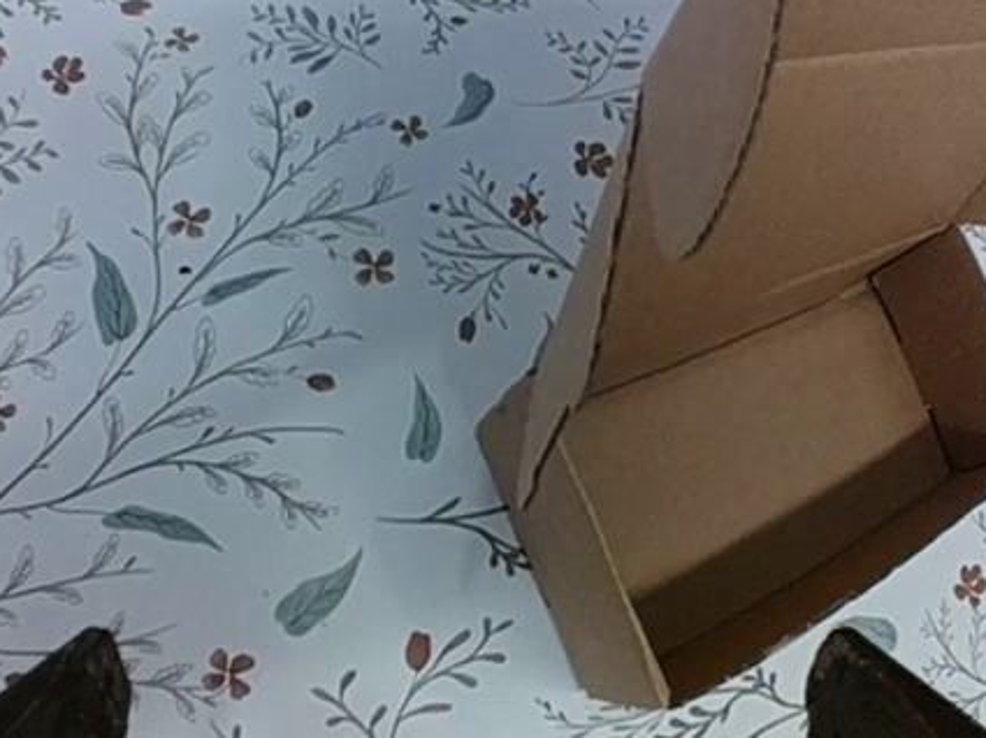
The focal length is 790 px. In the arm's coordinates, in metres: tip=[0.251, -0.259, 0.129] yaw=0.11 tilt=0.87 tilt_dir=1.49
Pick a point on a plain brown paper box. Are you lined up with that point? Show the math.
Plain brown paper box: at (776, 391)
Spot straight below the gripper: (367, 645)
Offset right in the picture ≈ 0.141 m
Offset up in the picture ≈ 0.083 m
Picture right, in the arm's axes = (cos(yaw), sin(yaw)) = (cos(0.11), sin(0.11)) = (0.994, 0.110)
Picture up, in the arm's axes = (-sin(yaw), cos(yaw)) = (-0.110, 0.994)
Move = offset right · picture right + offset up · picture up = 0.141 · (0.994, 0.110) + 0.083 · (-0.110, 0.994) = (0.131, 0.098) m
Target = tip + move = (0.251, -0.259) + (0.131, 0.098) = (0.382, -0.161) m
Distance to move = √(0.131² + 0.098²) = 0.164 m
Lined up (within 0.02 m)? 0.164 ≥ 0.02, so no
